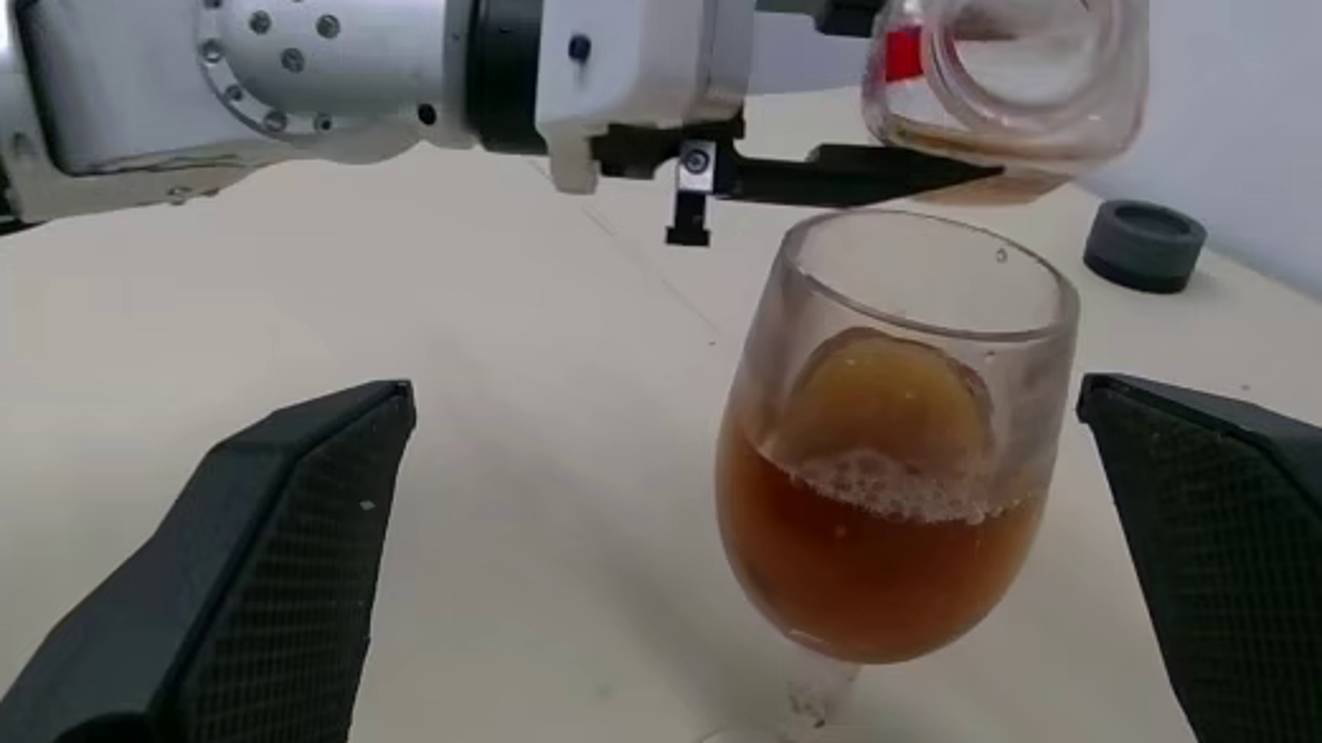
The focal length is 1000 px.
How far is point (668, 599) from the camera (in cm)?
34.5
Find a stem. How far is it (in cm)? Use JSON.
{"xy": [823, 683], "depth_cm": 27.3}
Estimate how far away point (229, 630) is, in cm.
6.3
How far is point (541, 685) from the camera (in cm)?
30.8
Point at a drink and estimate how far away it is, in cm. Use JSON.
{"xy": [874, 533], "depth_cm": 20.8}
